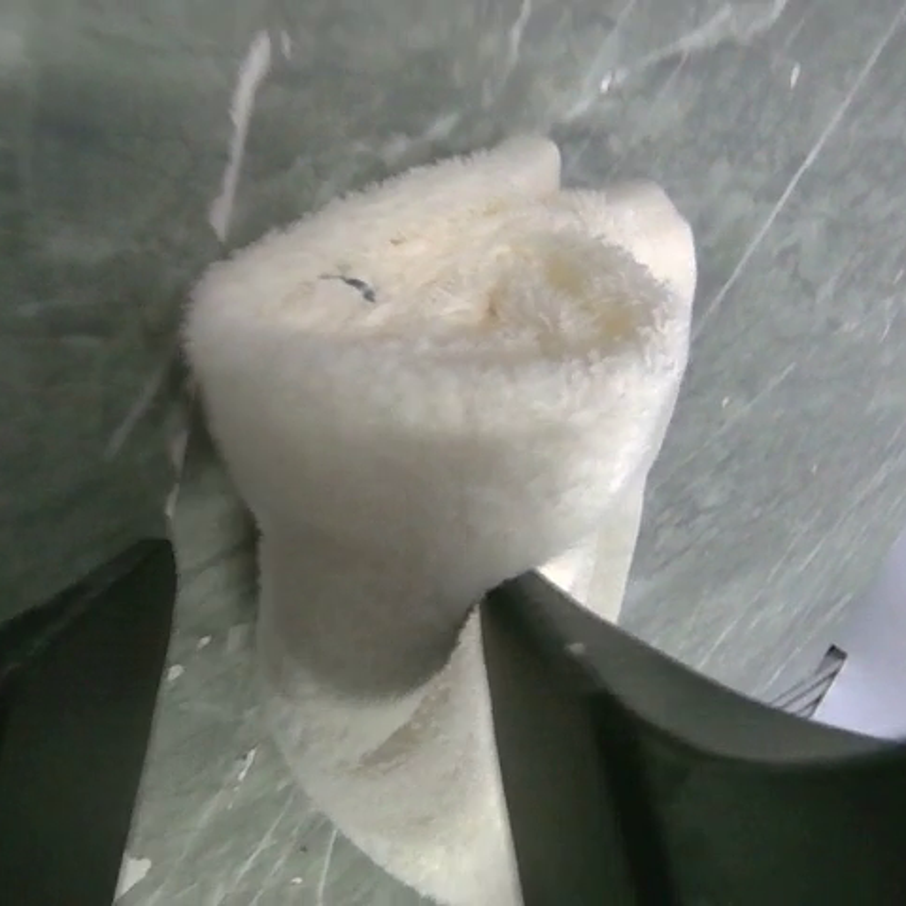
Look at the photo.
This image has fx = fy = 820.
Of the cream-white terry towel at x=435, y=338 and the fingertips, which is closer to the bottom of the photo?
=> The fingertips are nearer the bottom of the photo than the cream-white terry towel at x=435, y=338.
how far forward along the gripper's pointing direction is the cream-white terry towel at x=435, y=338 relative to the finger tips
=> Roughly 0.4 inches.
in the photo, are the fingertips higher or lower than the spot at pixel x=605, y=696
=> In the photo, the fingertips appear higher than the spot at pixel x=605, y=696.
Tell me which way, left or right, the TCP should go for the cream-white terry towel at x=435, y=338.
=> My answer: right.
